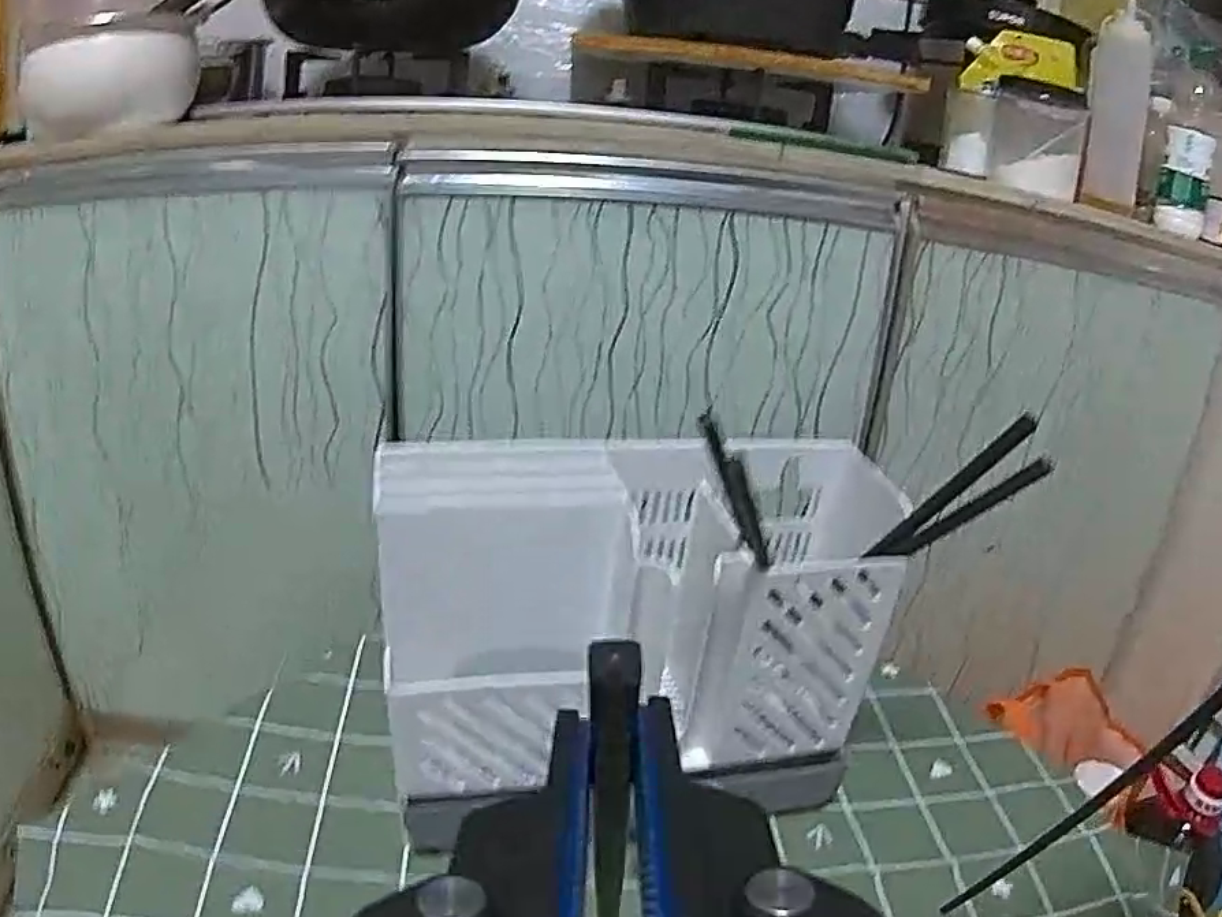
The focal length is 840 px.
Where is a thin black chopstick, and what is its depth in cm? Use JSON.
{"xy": [1024, 425], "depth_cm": 31.5}
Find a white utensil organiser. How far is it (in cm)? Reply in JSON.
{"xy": [516, 548], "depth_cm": 34.5}
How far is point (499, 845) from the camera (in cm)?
9.0
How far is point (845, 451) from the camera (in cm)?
42.7
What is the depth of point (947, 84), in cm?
85.8
